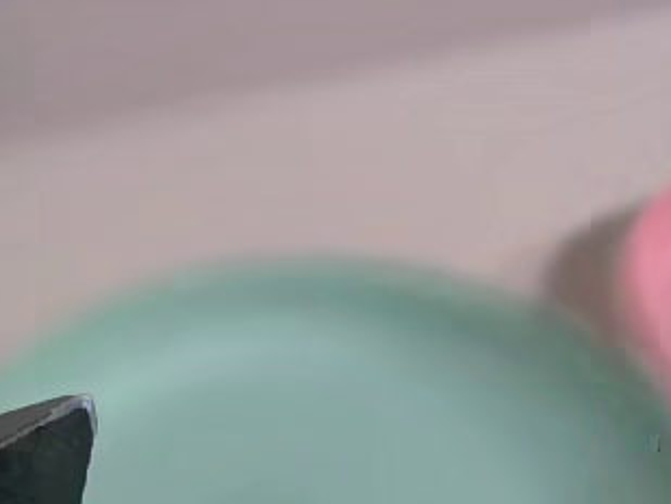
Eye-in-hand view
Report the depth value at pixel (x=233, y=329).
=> The camera is 224 millimetres from pixel (x=233, y=329).
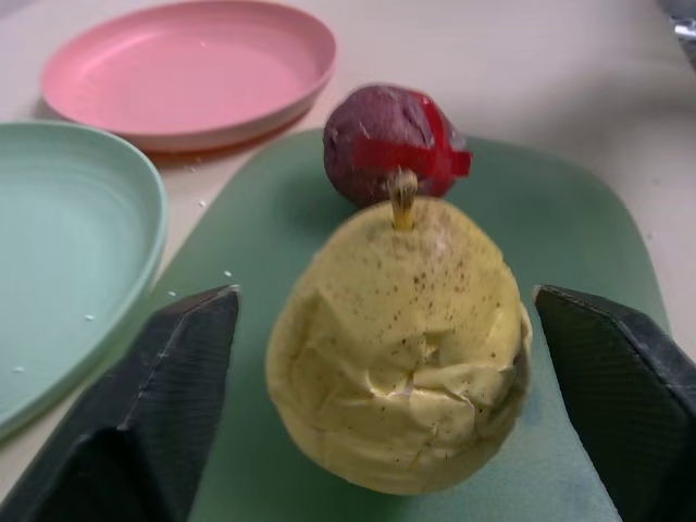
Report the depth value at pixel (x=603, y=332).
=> The camera is 74 millimetres from pixel (x=603, y=332).
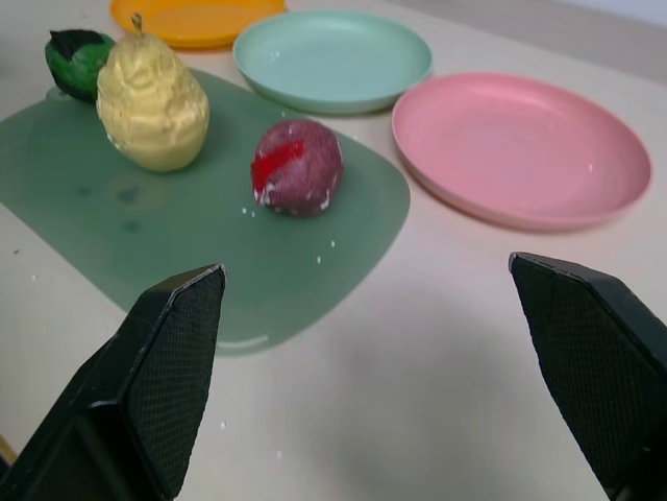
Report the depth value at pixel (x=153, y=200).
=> The camera is 278 millimetres from pixel (x=153, y=200).
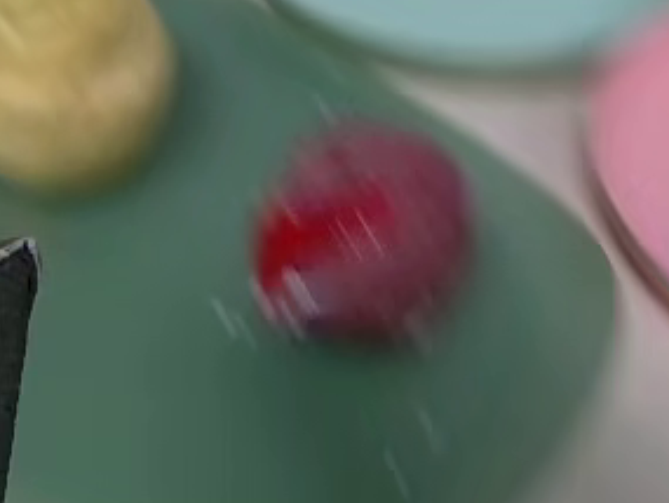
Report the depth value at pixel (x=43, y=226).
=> The camera is 277 millimetres from pixel (x=43, y=226).
